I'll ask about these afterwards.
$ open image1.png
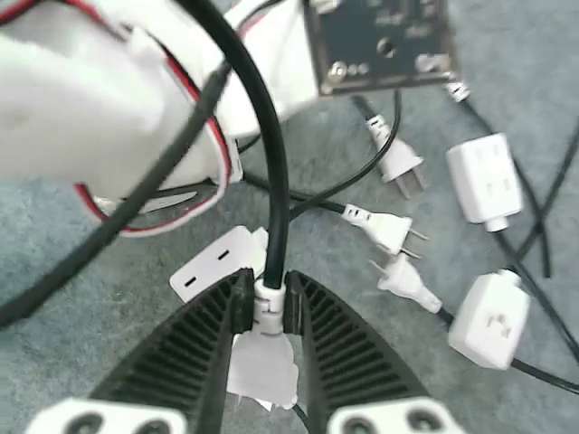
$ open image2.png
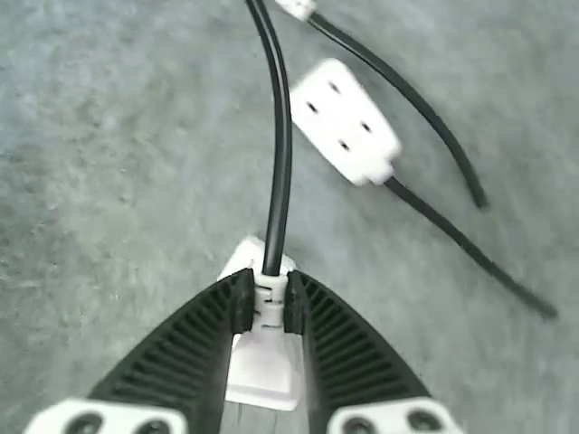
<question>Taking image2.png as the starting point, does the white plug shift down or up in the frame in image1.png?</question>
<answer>down</answer>
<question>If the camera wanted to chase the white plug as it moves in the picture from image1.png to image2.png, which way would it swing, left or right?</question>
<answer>left</answer>
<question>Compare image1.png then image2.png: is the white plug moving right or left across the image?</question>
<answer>left</answer>
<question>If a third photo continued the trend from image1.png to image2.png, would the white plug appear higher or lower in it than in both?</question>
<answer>higher</answer>
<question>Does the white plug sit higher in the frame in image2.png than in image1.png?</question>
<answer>yes</answer>
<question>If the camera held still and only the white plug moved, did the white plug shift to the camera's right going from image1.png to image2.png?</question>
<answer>no</answer>
